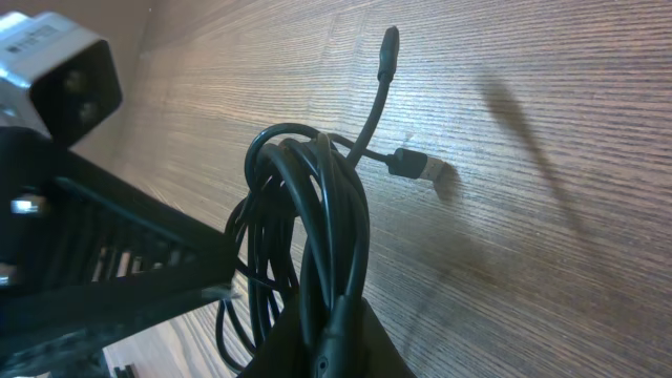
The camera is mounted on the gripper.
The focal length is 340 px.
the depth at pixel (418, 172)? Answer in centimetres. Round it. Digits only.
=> 19
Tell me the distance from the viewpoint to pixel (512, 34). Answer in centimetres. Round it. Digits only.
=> 17
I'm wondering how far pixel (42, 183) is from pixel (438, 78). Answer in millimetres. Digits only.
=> 187
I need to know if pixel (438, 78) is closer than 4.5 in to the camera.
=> no
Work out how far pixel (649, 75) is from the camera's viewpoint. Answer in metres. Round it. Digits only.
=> 0.13
